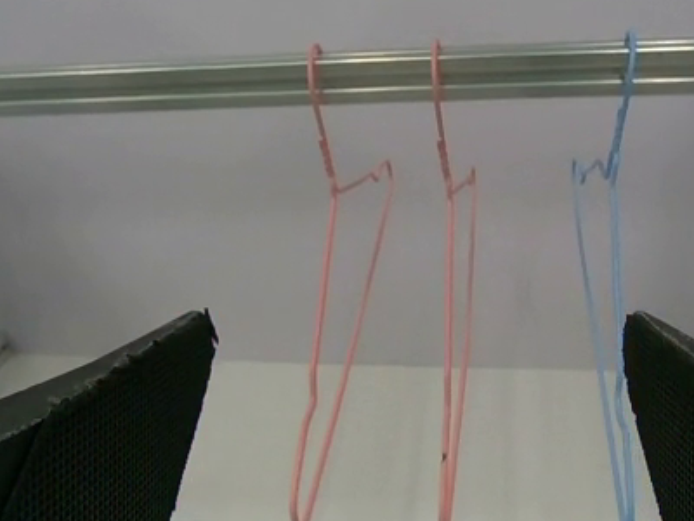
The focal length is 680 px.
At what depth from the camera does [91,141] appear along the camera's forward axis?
2.910ft

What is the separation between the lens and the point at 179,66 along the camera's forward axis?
0.470 m

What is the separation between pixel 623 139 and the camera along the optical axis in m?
0.742

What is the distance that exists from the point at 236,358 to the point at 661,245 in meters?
0.612

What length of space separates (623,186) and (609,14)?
201mm

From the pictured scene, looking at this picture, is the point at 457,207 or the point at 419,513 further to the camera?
the point at 457,207

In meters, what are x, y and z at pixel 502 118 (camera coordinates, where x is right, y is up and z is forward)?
(0.178, 0.162, 0.760)

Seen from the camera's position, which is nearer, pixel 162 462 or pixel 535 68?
pixel 162 462

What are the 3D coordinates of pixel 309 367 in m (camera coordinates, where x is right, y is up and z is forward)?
(-0.050, -0.150, 0.985)

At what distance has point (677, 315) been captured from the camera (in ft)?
2.756

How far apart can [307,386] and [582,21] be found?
585mm

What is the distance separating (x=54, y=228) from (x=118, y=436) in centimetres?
93.2

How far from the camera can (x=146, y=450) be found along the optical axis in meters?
0.123

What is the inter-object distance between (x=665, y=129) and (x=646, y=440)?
686 millimetres

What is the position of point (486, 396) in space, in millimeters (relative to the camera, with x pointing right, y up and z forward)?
(185, -179, 888)

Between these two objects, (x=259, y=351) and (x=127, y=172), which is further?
(x=259, y=351)

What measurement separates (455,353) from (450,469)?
208 mm

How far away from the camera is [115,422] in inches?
4.37

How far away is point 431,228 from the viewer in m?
0.851

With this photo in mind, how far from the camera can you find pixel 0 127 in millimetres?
904

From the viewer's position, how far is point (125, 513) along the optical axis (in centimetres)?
11.5

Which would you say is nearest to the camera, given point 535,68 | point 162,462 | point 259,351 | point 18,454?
point 18,454

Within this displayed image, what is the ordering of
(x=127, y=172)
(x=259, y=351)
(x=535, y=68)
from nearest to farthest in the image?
(x=535, y=68) → (x=127, y=172) → (x=259, y=351)
